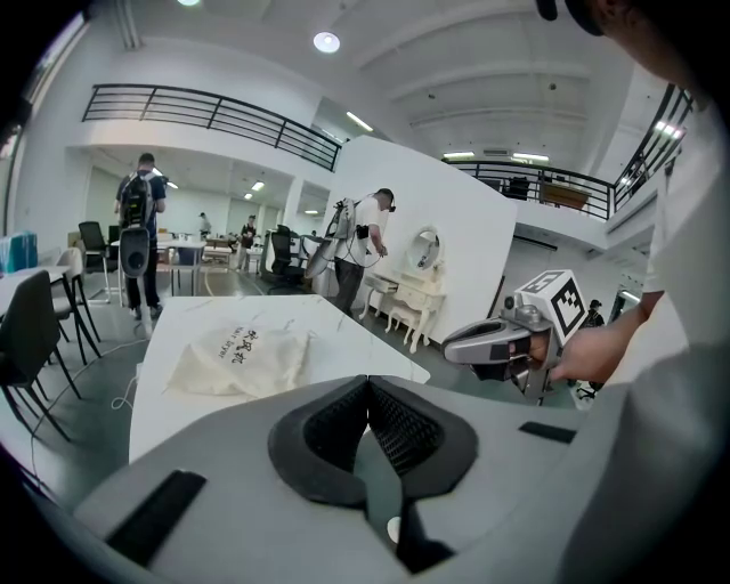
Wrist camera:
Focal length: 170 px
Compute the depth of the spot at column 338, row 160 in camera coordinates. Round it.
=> 3.8 metres.
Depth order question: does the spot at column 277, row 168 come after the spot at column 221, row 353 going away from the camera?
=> Yep.
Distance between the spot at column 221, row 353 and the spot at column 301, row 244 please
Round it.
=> 3.6 metres.
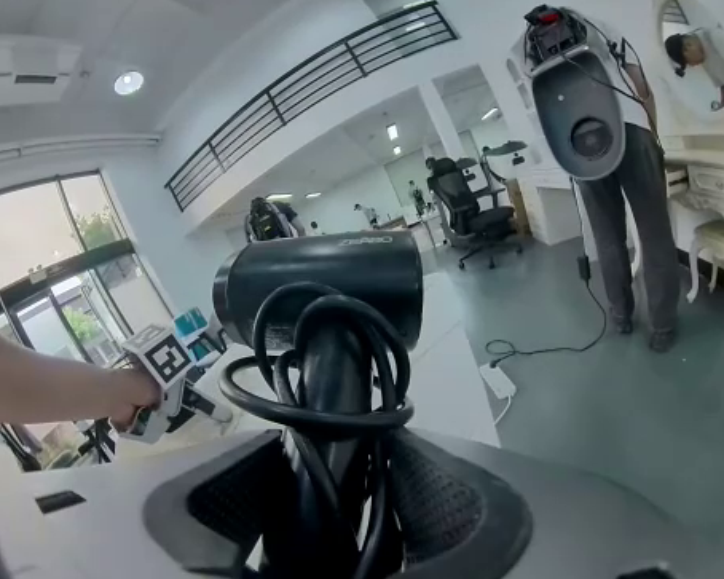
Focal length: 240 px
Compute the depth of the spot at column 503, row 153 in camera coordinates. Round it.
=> 2.6 metres.
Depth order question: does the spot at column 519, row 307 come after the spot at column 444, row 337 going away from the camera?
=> Yep.
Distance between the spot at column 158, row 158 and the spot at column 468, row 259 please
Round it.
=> 6.6 metres.
